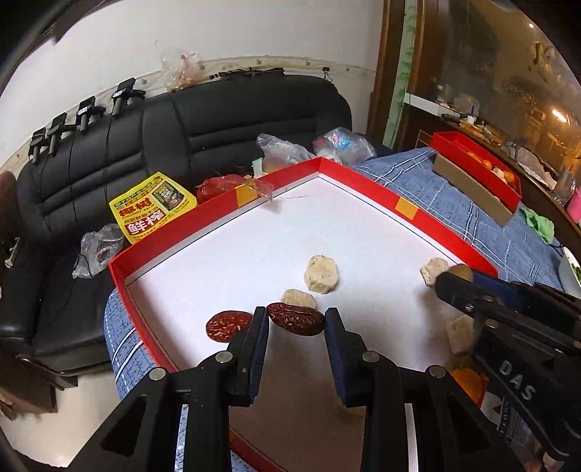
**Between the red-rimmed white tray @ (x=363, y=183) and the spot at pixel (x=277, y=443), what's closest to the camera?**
The spot at pixel (x=277, y=443) is closer.

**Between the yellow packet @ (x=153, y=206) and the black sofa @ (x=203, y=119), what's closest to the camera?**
The yellow packet is closer.

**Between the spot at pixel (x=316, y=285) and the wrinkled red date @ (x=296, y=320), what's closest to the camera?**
The wrinkled red date @ (x=296, y=320) is closer.

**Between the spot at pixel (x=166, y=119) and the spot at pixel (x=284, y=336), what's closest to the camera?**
The spot at pixel (x=284, y=336) is closer.

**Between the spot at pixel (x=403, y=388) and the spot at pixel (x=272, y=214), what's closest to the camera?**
The spot at pixel (x=403, y=388) is closer.

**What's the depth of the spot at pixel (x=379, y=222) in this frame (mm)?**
About 231mm from the camera.

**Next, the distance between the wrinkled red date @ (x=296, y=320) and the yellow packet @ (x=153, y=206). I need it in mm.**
roughly 664mm

